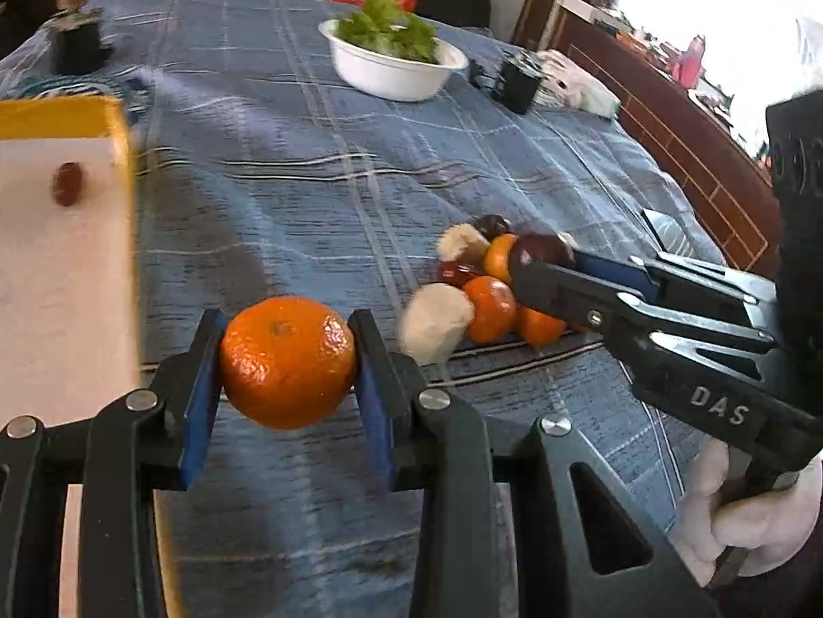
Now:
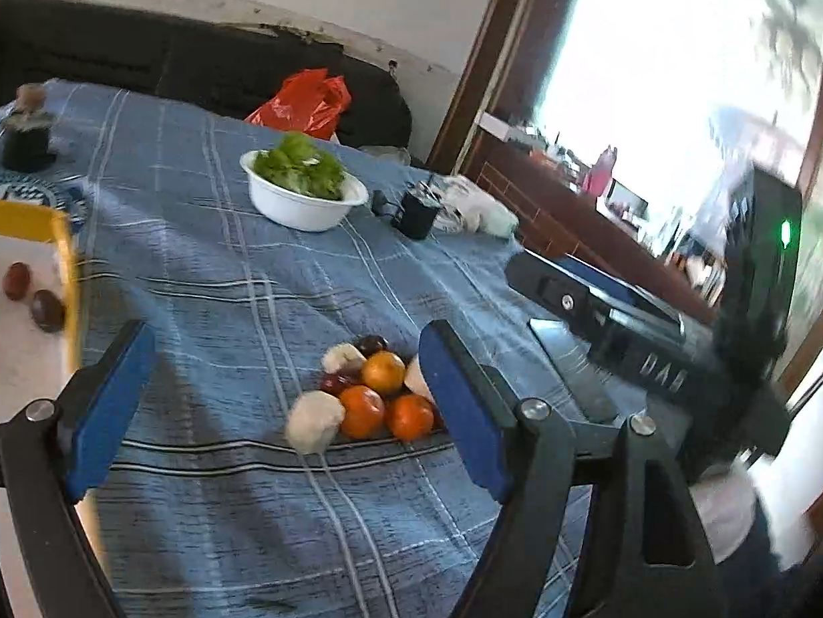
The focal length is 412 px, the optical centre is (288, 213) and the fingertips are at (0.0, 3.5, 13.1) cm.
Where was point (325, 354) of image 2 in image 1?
[440, 237]
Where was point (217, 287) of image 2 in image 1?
[306, 165]
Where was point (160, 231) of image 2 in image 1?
[235, 109]
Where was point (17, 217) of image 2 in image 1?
[66, 114]
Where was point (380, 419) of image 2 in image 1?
[510, 318]
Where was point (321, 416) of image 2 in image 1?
[444, 316]
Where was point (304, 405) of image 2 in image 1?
[422, 303]
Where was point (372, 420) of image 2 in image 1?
[501, 319]
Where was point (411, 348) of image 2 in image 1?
[533, 231]
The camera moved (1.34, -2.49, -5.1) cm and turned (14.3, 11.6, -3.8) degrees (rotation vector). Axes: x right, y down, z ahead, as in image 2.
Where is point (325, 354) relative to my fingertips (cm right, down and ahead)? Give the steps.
Same point in image 1: (440, 237)
Lens distortion: too large to triangulate
Depth by eye ≈ 29.5 cm
Right of the camera ≈ 2.8 cm
Down from the camera ≈ 10.6 cm
From the fingertips = (right, down, depth) - fingertips = (2.8, 10.6, 29.5) - (0.0, 3.5, 13.1) = (2.8, 7.1, 16.4) cm
Between the fingers? no
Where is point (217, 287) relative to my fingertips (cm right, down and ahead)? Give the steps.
Same point in image 1: (306, 165)
Lens distortion: too large to triangulate
Depth by eye ≈ 34.1 cm
Right of the camera ≈ -6.0 cm
Down from the camera ≈ 6.3 cm
From the fingertips = (right, down, depth) - fingertips = (-6.0, 6.3, 34.1) - (0.0, 3.5, 13.1) = (-6.0, 2.8, 21.0) cm
Between the fingers? no
